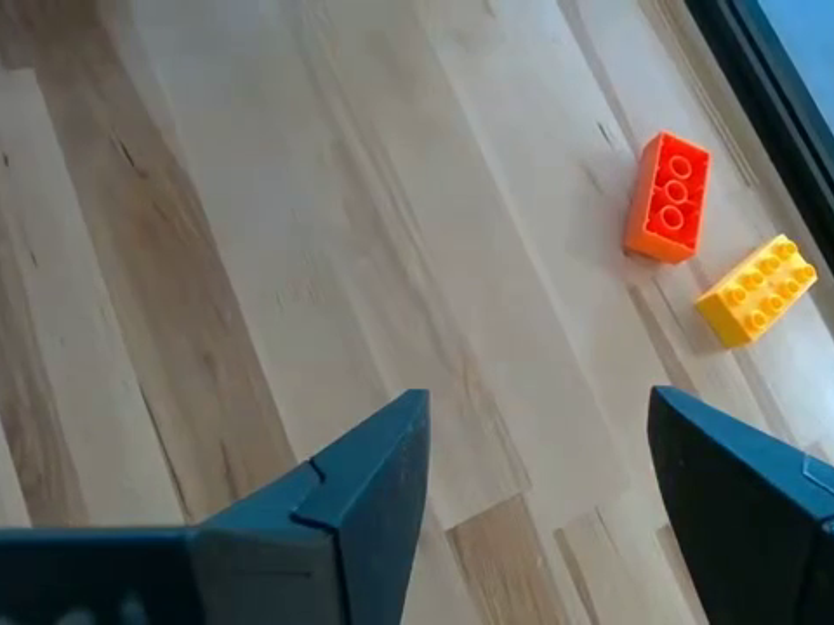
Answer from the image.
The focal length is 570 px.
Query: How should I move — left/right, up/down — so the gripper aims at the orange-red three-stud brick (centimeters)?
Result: 8.1 cm right; 0.7 cm up
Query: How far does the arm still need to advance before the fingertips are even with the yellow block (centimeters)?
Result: 18.5 cm
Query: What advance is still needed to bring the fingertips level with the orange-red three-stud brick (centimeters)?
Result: 20.5 cm
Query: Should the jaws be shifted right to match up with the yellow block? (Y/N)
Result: Y
